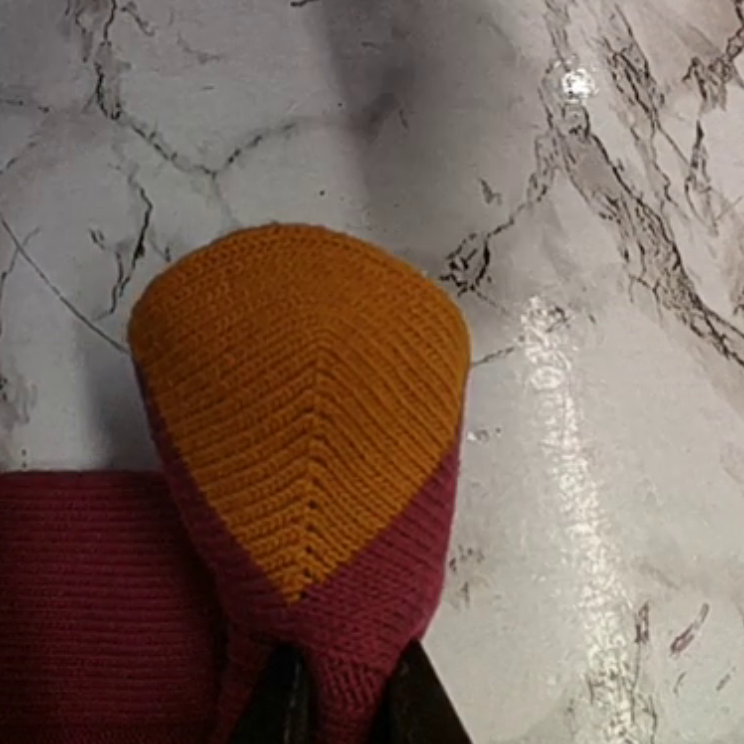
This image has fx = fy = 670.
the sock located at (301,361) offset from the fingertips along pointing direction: 1.3 centimeters.
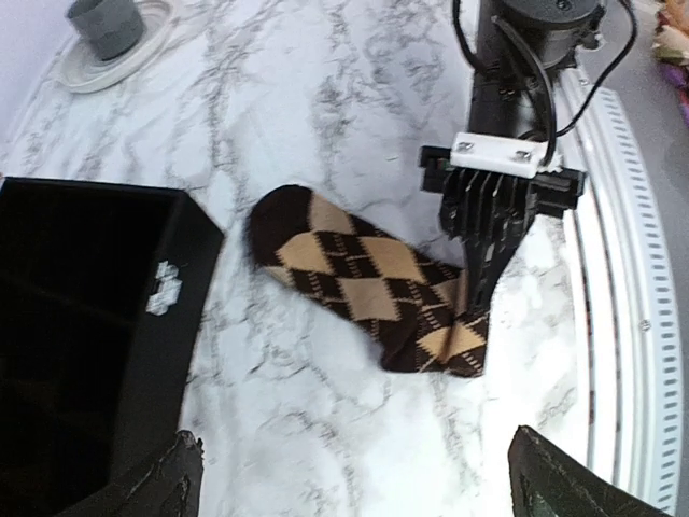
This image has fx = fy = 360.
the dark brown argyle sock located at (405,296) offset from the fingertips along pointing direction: 15.5 centimeters.
